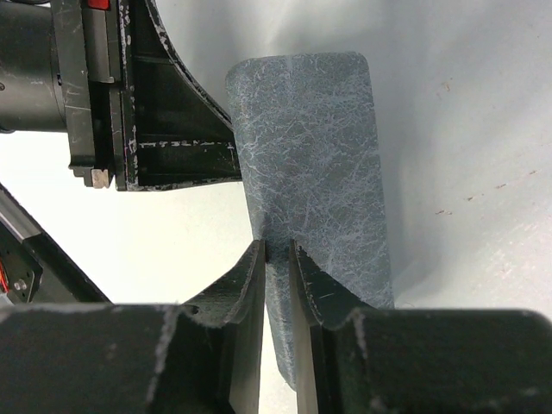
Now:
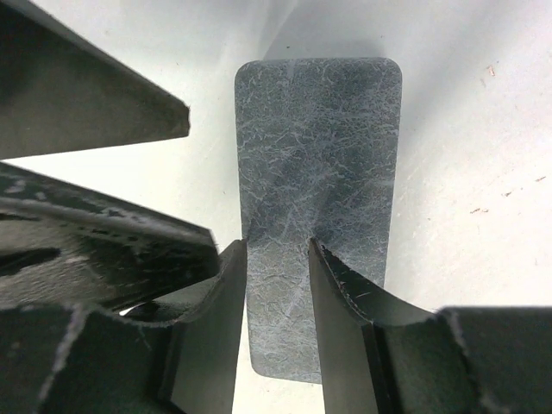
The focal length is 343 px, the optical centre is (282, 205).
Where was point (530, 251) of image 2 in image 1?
[495, 256]
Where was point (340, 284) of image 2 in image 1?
on the gripper
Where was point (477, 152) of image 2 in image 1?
[438, 158]
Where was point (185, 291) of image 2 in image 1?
on the gripper
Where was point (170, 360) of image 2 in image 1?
on the gripper
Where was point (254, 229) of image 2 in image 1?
moved
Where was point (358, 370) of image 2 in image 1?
on the gripper
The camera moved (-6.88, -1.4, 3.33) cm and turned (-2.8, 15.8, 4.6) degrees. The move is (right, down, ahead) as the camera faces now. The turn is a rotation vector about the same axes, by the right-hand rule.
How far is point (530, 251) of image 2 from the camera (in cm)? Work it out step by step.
In image 1: (495, 256)
Lens distortion: small
With the camera's turn undone = (495, 256) rotated by (2.8, -15.8, -4.6) degrees = (382, 222)
Disparity in x = 382 - 530 = -148 px
Pixels from centre = 382 - 282 = 100 px
Depth = (focal length × move right - pixels from centre × move ahead) / disparity = (343 × (-6.88) - 100 × 3.33) / (-148) = (-2359.84 - 333) / (-148) = -2692.84 / (-148) = 18.2 cm
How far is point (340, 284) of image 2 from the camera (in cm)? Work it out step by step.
In image 1: it moves with the camera, so can't triangulate
Estimated depth ≈ 9.5 cm
